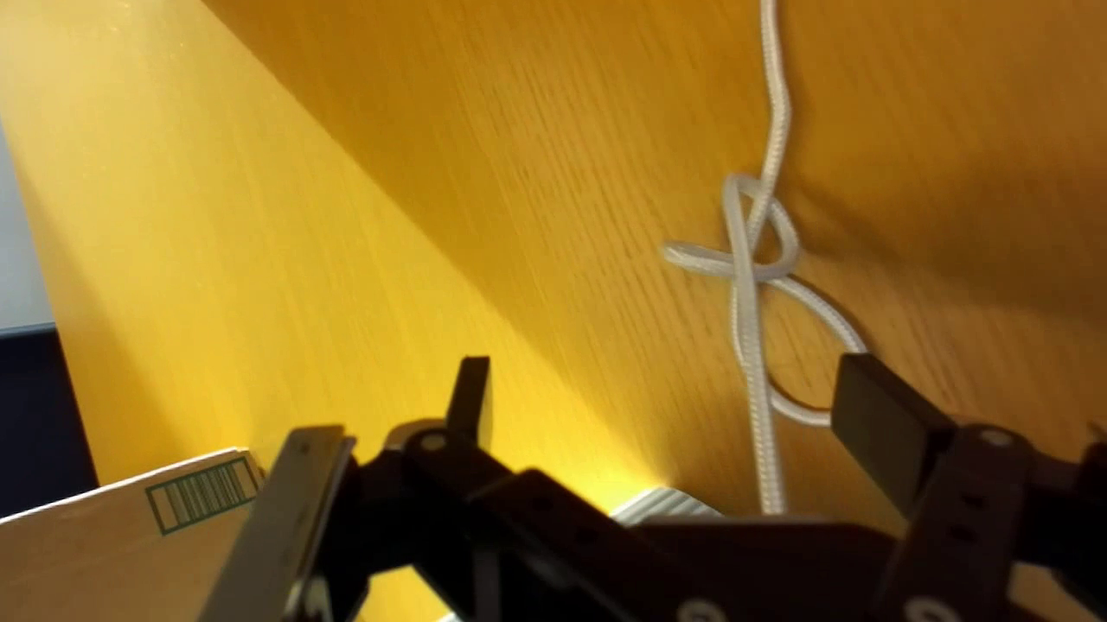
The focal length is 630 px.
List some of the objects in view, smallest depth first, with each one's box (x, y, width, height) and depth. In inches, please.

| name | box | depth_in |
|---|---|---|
| white rope | [663, 0, 203, 514] | 10.3 |
| brown cardboard box | [0, 448, 260, 174] | 18.1 |

